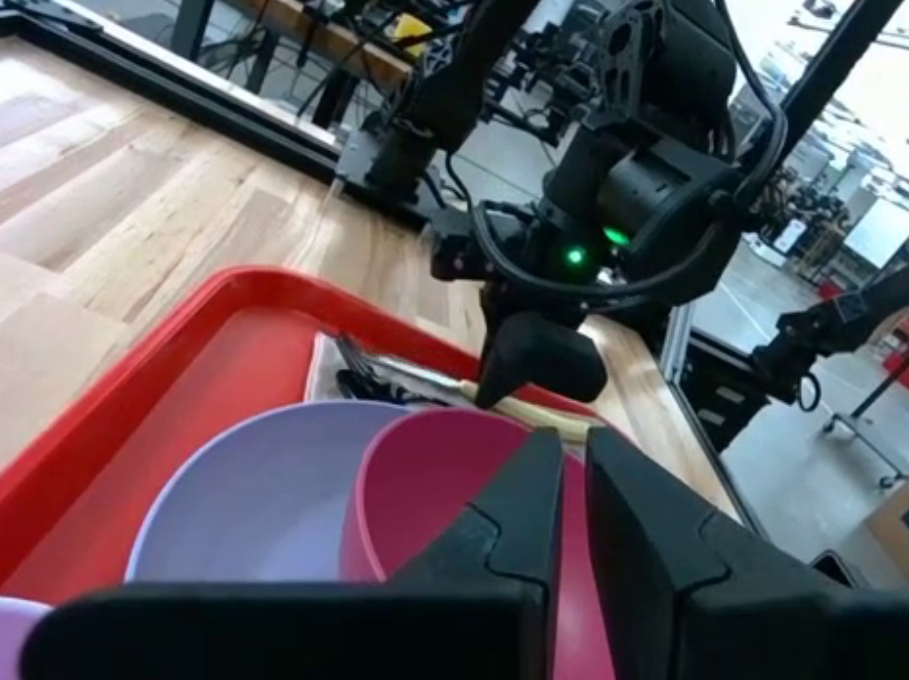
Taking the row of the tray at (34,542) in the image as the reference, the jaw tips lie above it.
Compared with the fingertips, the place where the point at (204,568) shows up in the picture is lower.
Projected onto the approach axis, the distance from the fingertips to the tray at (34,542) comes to 10.0cm.
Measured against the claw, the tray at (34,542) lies left.
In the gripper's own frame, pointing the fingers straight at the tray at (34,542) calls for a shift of 19.4cm left and 9.3cm down.
